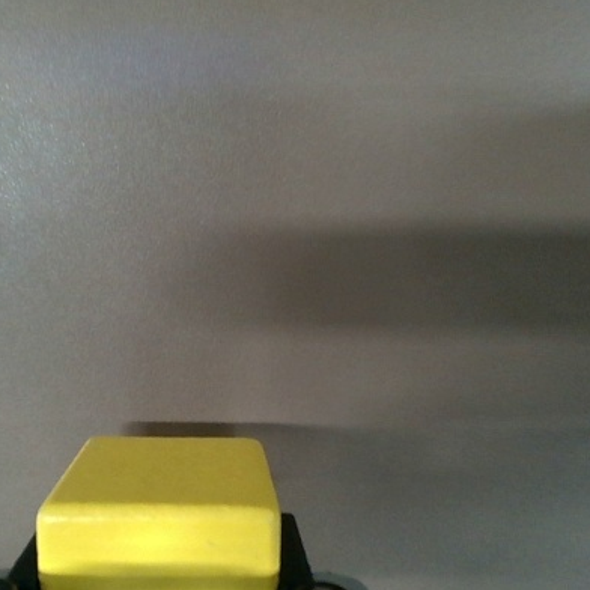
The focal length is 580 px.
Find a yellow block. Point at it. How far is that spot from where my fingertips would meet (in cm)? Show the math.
Where the fingertips would meet: at (174, 545), depth: about 16.4 cm
Yellow block: at (157, 530), depth: about 11.9 cm
Forward = object depth - fingertip depth = 11.9 - 16.4 = -4.5 cm
Right of the fingertips: about -0.1 cm
Down from the fingertips: about -1.9 cm
Total distance = sqrt(forward^2 + right^2 + down^2) = sqrt((-4.5)^2 + (-0.1)^2 + (-1.9)^2) = 4.9 cm
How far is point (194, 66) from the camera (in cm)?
16.4
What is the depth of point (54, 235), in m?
0.17
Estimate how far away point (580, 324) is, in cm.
17.8
